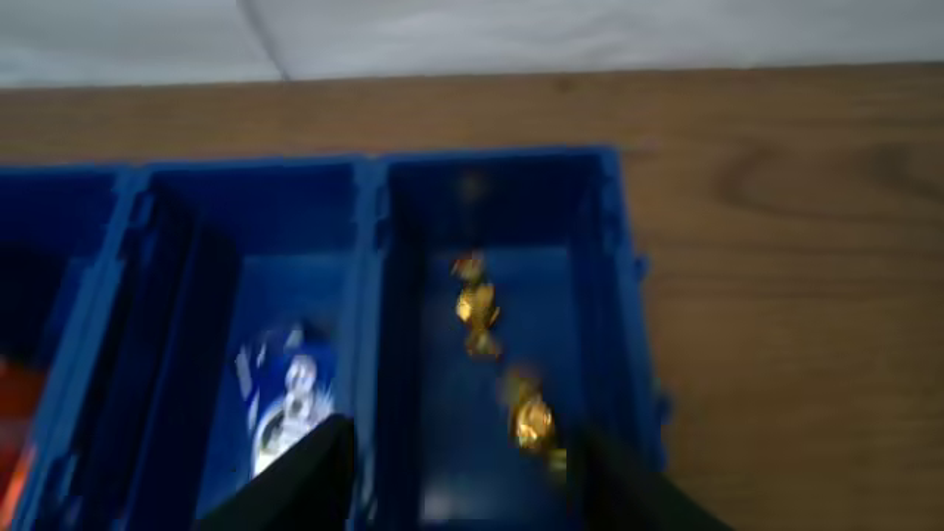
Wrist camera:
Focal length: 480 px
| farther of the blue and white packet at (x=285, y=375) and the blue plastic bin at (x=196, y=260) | blue plastic bin |
